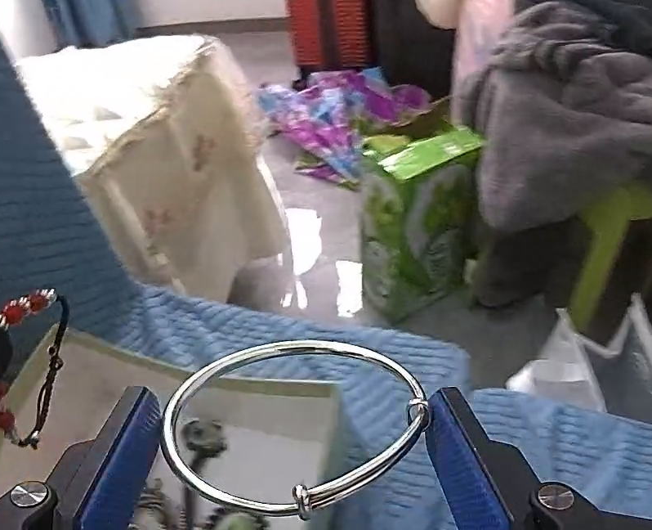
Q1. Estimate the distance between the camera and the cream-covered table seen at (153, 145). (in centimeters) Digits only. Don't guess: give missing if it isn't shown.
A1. 59.1

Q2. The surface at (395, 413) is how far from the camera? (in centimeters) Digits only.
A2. 40.2

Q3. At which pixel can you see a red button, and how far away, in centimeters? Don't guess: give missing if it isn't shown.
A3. missing

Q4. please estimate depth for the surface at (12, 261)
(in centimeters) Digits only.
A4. 36.7

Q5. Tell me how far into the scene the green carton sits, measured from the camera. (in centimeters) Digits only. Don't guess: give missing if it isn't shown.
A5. 78.4

